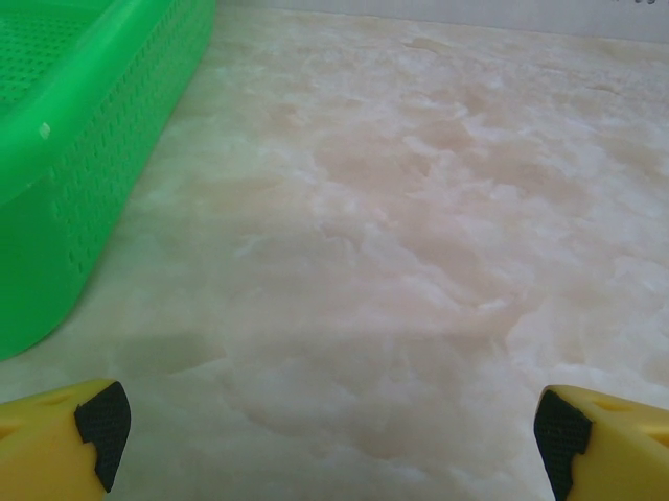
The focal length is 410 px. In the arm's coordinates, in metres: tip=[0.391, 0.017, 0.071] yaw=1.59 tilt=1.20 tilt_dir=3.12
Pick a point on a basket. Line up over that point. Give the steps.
Basket: pixel (96, 72)
Going straight down, the gripper lands at: (311, 474)
Offset right in the picture: about -0.067 m
Offset up in the picture: about 0.067 m
Picture right, in the arm's axes = (cos(yaw), sin(yaw)) = (cos(1.59), sin(1.59)) = (-0.019, 1.000)
Picture up, in the arm's axes = (-sin(yaw), cos(yaw)) = (-1.000, -0.019)
Move = offset right * picture right + offset up * picture up = -0.067 * (-0.019, 1.000) + 0.067 * (-1.000, -0.019) = (-0.066, -0.068) m
Goal = tip + move = (0.391, 0.017) + (-0.066, -0.068) = (0.325, -0.051) m
Length of the move = sqrt((-0.066)^2 + (-0.068)^2) = 0.095 m
Already lined up (within 0.02 m)? 0.095 >= 0.02, so no
